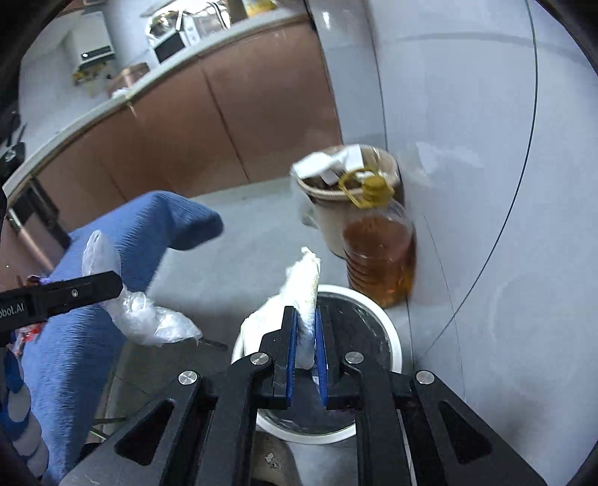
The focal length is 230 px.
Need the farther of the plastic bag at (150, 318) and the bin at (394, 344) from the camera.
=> The bin is deeper.
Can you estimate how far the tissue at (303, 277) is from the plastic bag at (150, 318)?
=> Just about 98 mm.
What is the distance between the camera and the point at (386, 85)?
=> Estimated at 431 mm.
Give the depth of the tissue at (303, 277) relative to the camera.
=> Looks like 127 mm.
